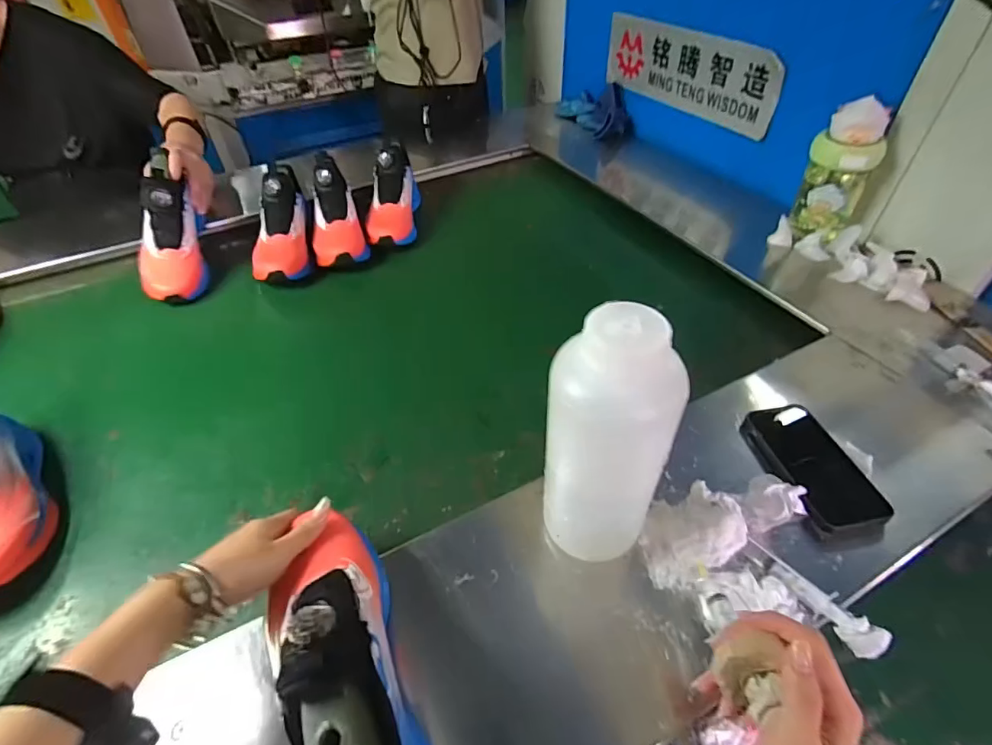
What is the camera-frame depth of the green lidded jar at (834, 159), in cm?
75.3
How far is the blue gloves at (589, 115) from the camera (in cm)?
120.9
